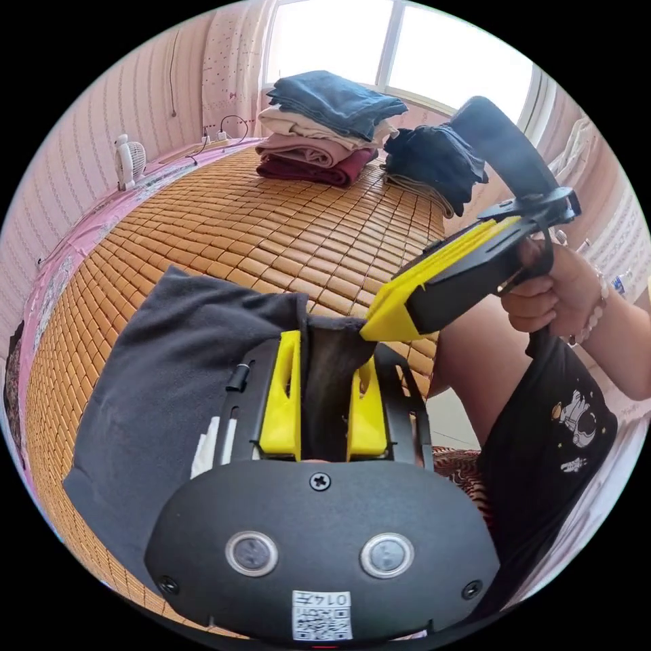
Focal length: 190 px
Let me know the depth of the surface at (241,312).

21.7 centimetres

Hey, which is nearer the camera, the surface at (205,244) or the surface at (214,298)?

the surface at (214,298)

How far does the surface at (309,198) lie from the point of view of this shot?

38.5 centimetres

Hey, which is nearer the camera, the surface at (431,363) or the surface at (352,239)?

the surface at (431,363)

